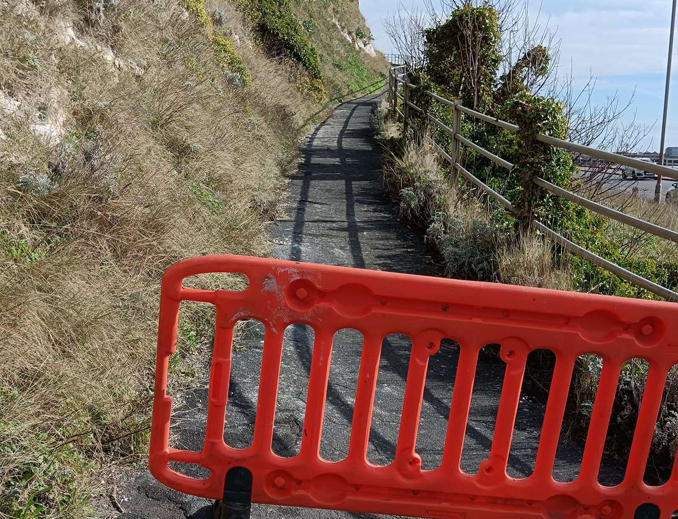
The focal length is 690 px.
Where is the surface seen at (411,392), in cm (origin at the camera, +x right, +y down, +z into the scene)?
(32, 59, 304)

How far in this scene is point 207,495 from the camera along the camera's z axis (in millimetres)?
3113

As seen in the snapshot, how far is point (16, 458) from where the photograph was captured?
9.83ft

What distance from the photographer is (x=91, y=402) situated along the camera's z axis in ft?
11.9

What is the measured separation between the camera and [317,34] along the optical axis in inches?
1251

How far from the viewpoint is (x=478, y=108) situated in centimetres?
1281

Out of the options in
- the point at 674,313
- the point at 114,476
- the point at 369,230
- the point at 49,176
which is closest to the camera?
the point at 674,313

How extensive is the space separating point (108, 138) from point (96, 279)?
229 centimetres

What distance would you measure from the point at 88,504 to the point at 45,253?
6.92ft

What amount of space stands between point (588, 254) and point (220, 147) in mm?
4935

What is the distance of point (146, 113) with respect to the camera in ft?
25.5

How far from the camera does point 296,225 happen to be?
9.10m

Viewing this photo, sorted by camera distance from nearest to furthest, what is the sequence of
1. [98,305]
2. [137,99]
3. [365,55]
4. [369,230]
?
[98,305] < [137,99] < [369,230] < [365,55]

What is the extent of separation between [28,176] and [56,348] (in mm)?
1898

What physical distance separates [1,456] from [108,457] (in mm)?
655

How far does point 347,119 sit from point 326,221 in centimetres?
1289

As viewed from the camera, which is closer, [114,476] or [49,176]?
[114,476]

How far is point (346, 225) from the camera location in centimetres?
937

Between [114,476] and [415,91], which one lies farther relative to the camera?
[415,91]

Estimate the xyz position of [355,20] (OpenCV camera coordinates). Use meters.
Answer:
(1.11, -15.64, 45.42)

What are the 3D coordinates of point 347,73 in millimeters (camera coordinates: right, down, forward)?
(428, -9031, 33759)

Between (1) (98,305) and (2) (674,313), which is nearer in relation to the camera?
(2) (674,313)

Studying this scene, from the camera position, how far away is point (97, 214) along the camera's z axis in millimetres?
5438
